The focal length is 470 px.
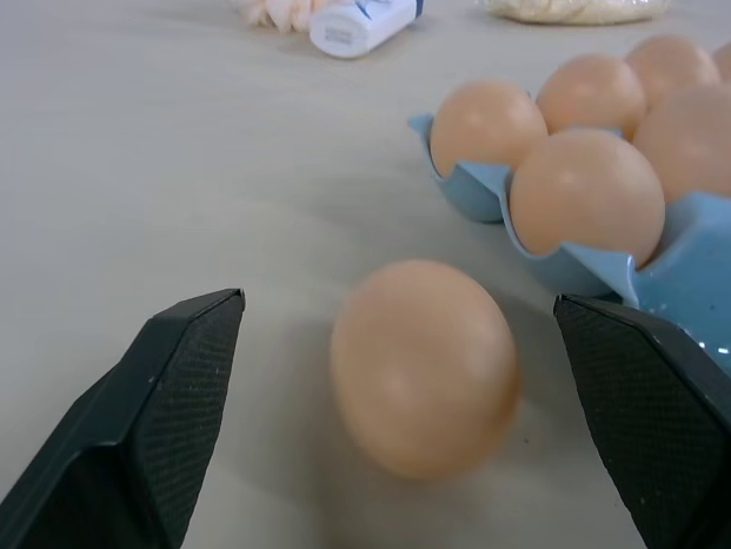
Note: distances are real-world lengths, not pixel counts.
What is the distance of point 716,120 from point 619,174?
40mm

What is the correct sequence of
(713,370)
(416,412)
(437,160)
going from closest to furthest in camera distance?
(713,370)
(416,412)
(437,160)

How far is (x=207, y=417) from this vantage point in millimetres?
80

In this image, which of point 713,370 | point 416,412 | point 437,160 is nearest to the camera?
point 713,370

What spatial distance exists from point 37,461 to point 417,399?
5.9 centimetres

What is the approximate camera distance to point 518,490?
0.095m

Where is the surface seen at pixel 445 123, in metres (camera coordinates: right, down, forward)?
(0.027, -0.052, 0.158)

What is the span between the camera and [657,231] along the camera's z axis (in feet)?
0.403

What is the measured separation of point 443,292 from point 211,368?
0.161ft

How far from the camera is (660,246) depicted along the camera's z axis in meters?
0.126

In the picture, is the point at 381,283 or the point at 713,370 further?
the point at 381,283

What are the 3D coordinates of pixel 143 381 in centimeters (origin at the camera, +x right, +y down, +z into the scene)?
(-3.0, 1.4, 6.2)

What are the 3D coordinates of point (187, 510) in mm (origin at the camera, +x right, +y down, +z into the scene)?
(-27, 36, 71)

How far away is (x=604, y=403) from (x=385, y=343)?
4.1 centimetres

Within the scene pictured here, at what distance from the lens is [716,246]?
11.8cm

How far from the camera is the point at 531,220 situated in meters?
0.126

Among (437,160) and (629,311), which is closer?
(629,311)

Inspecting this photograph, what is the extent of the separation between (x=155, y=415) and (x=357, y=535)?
5.2 centimetres

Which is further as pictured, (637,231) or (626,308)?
(637,231)

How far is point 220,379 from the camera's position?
0.087 meters

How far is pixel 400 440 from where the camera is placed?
89mm

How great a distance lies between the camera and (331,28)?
1.023 ft

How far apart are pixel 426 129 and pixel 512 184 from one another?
0.053 m
